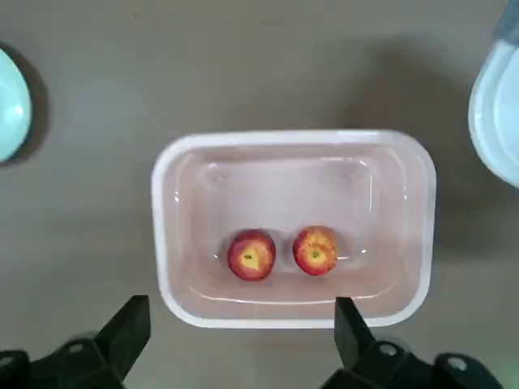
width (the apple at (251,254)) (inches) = 2.8
